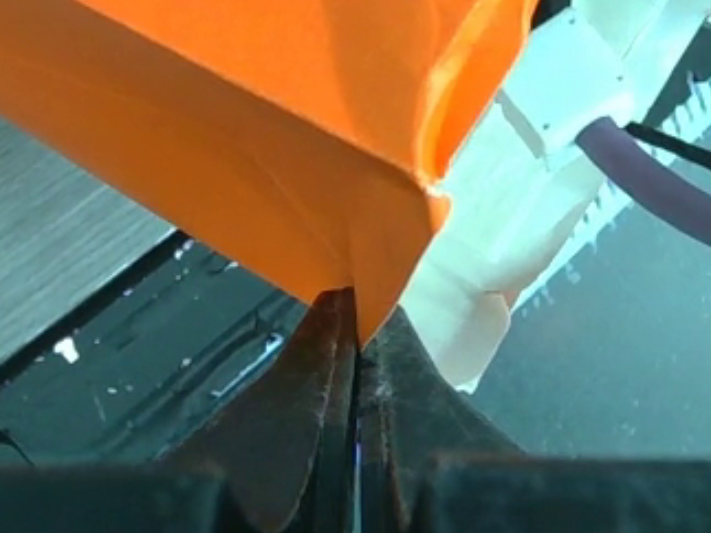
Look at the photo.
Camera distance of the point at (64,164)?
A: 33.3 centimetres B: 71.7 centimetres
A: 33.3 centimetres
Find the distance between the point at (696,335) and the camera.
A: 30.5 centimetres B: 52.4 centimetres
B: 52.4 centimetres
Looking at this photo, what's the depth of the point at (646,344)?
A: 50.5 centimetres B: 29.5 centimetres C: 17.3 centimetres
A: 50.5 centimetres
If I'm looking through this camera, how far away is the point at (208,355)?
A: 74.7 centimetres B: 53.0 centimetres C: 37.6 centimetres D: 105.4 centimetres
C: 37.6 centimetres
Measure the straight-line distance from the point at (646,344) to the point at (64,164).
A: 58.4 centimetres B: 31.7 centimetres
B: 31.7 centimetres
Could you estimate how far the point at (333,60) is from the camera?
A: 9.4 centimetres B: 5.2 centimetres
A: 9.4 centimetres
